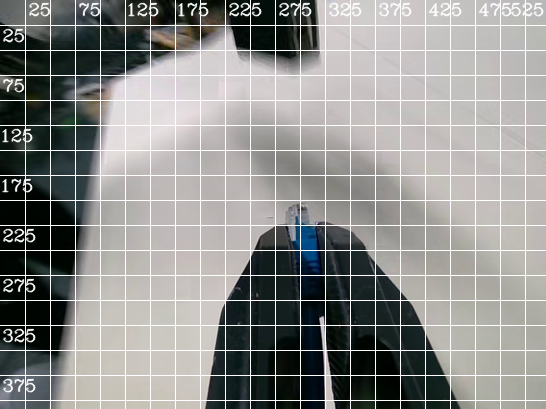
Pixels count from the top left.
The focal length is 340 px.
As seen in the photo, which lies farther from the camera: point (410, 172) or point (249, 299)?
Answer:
Point (410, 172)
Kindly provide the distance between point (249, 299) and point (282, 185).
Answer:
0.228m
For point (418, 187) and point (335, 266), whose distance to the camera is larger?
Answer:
Point (418, 187)
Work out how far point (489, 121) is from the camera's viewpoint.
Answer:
0.268m
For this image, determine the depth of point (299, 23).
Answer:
0.146m
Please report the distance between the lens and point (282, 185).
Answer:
0.291m
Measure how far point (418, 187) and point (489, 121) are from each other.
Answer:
0.092m
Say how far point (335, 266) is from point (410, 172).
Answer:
0.211m
